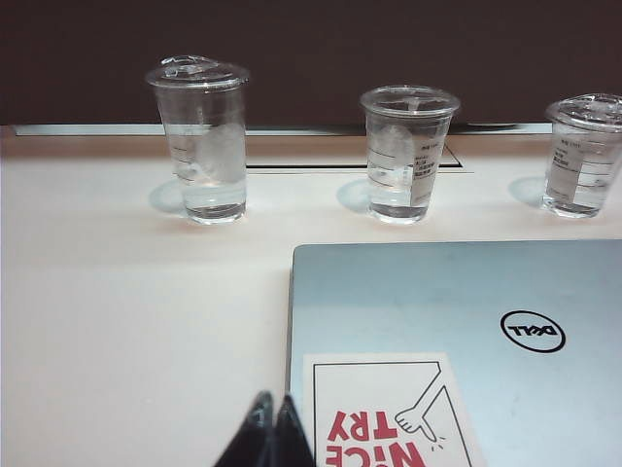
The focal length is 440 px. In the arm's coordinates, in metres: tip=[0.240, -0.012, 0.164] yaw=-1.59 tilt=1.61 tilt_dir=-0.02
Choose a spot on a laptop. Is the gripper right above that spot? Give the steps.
Laptop: pixel (457, 320)
Going straight down, the gripper lands: below the picture
Offset right in the picture: about 0.102 m
Offset up in the picture: about 0.184 m
Picture right, in the arm's axes = (cos(yaw), sin(yaw)) = (cos(-1.59), sin(-1.59)) = (-0.019, -1.000)
Picture up, in the arm's axes = (-sin(yaw), cos(yaw)) = (1.000, -0.019)
Move = offset right * picture right + offset up * picture up = 0.102 * (-0.019, -1.000) + 0.184 * (1.000, -0.019) = (0.182, -0.105) m
Target = tip + move = (0.240, -0.012) + (0.182, -0.105) = (0.422, -0.117) m
Distance to move = sqrt(0.182^2 + (-0.105)^2) = 0.210 m
Lined up (within 0.02 m)? 0.210 >= 0.02, so no
